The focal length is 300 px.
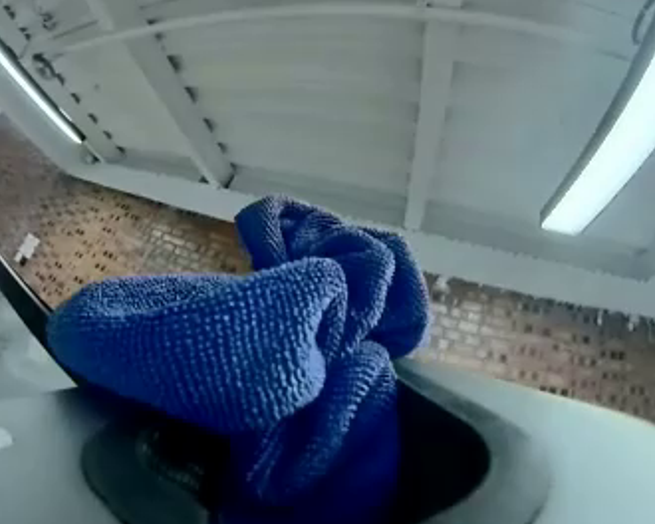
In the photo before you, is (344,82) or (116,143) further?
(116,143)

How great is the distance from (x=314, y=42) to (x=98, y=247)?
2186mm

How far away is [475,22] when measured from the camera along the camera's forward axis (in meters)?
0.617

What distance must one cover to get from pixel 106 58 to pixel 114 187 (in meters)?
1.190

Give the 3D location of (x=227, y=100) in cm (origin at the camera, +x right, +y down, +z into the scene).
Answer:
(-56.1, -88.8, 146.5)

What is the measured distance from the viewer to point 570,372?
4.275ft

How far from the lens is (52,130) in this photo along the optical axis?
210.4cm

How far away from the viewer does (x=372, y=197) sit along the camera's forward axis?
73.46 inches

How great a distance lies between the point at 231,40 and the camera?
1091mm

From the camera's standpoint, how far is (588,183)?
734 millimetres

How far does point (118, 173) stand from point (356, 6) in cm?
256.7

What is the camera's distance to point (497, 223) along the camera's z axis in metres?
1.644

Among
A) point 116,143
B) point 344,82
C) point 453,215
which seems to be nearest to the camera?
point 344,82

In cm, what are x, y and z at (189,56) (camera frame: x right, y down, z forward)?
(-70.9, -102.8, 122.5)

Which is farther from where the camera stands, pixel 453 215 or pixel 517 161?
pixel 453 215

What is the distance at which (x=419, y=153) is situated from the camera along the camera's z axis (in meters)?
1.165

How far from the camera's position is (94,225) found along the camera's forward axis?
213.4cm

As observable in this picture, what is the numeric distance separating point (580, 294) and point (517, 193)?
0.703 meters

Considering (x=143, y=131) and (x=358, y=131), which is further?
(x=143, y=131)

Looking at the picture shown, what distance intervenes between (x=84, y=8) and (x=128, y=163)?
1574mm

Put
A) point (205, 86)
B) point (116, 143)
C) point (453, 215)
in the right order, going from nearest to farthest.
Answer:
1. point (205, 86)
2. point (453, 215)
3. point (116, 143)

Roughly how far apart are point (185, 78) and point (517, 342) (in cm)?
227.1

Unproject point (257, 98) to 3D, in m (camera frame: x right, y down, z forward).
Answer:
(-0.368, -0.845, 1.391)
